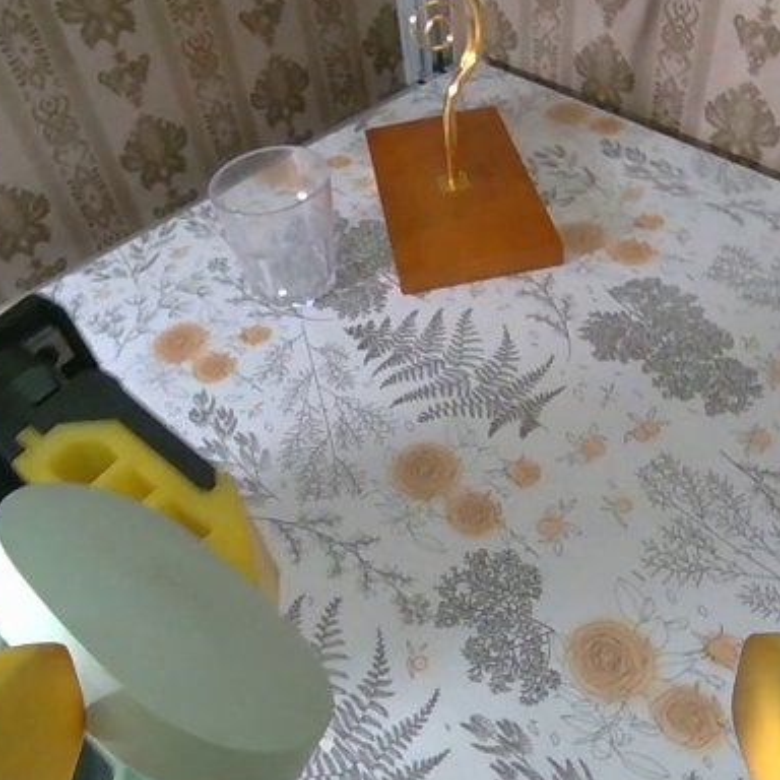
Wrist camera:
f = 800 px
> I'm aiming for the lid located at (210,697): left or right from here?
left
